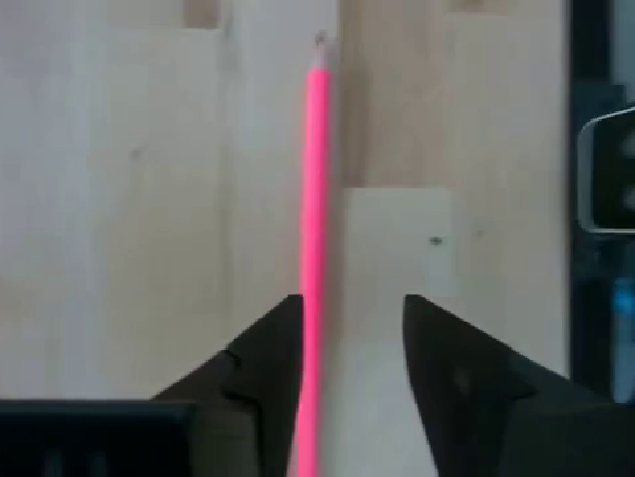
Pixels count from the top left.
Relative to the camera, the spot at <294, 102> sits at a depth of 158 mm.
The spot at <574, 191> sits 172 mm from the camera.
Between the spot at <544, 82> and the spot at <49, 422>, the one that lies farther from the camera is the spot at <544, 82>.
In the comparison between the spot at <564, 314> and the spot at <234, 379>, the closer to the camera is the spot at <234, 379>.
